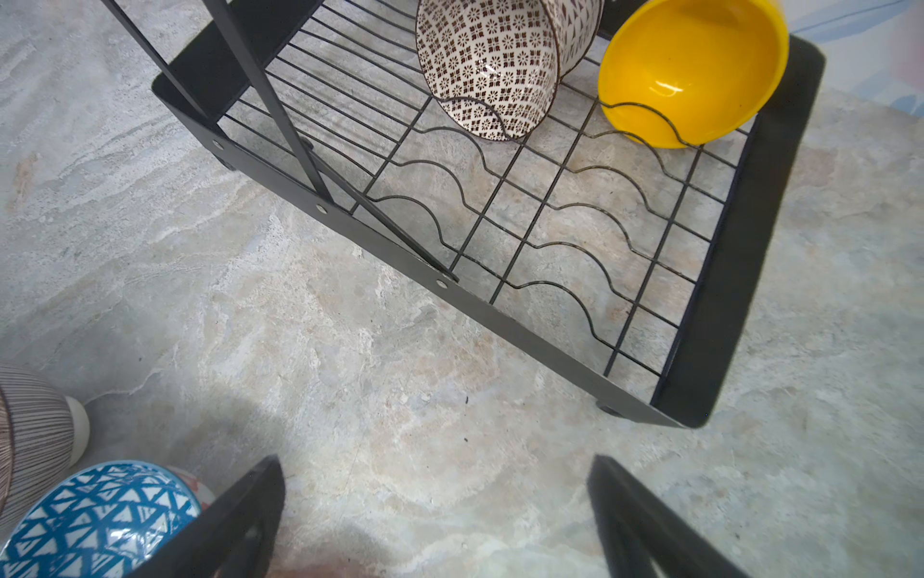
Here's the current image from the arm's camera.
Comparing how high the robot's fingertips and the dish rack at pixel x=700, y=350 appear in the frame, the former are lower.
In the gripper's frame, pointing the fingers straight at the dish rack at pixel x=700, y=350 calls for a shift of 163 mm right and 32 mm down.
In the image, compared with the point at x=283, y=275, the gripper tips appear lower.
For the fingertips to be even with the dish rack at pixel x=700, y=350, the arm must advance 96 mm.
